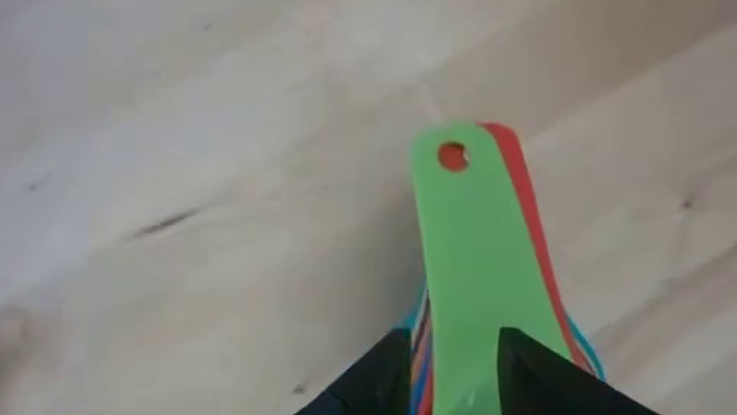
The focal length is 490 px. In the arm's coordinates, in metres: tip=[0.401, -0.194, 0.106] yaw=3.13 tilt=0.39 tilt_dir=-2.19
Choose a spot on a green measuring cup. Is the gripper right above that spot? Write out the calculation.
Green measuring cup: pixel (485, 279)
Where the gripper would land: (373, 298)
Error right in the image ≈ 0.020 m
Error up in the image ≈ 0.012 m
Image right, in the arm's axes = (cos(yaw), sin(yaw)) = (cos(3.13), sin(3.13)) = (-1.000, 0.012)
Image up, in the arm's axes = (-sin(yaw), cos(yaw)) = (-0.012, -1.000)
Move = error right · image right + error up · image up = 0.020 · (-1.000, 0.012) + 0.012 · (-0.012, -1.000) = (-0.020, -0.012) m
New position = tip + move = (0.401, -0.194) + (-0.020, -0.012) = (0.381, -0.206) m
Length of the move = √((-0.020)² + (-0.012)²) = 0.023 m
Lined up (within 0.02 m)? 0.023 ≥ 0.02, so no
